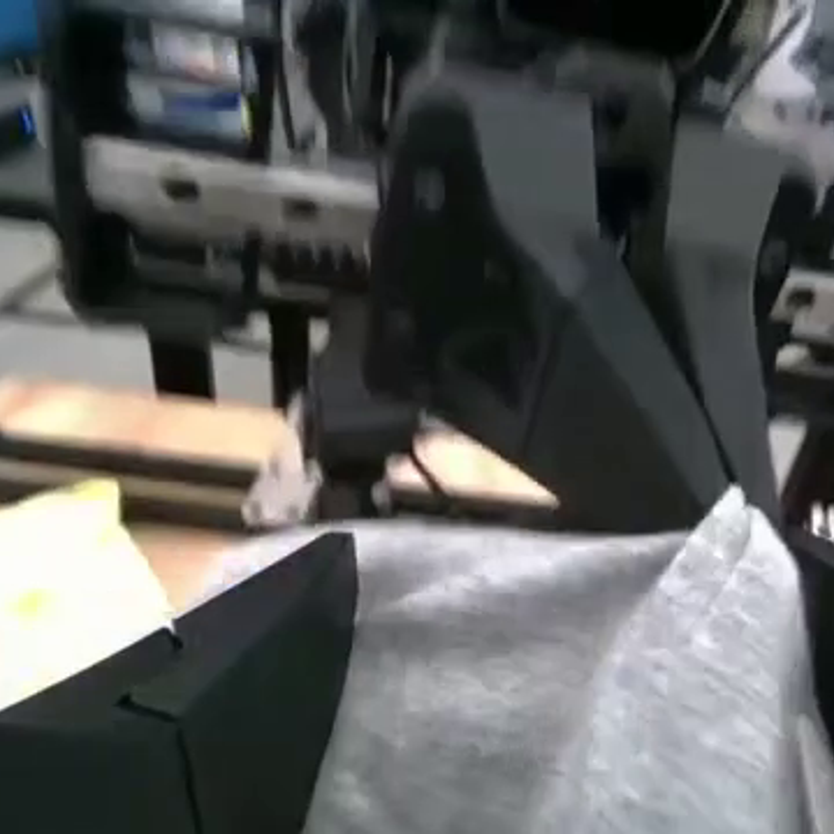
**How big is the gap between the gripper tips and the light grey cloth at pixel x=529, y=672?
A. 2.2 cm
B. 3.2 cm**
A.

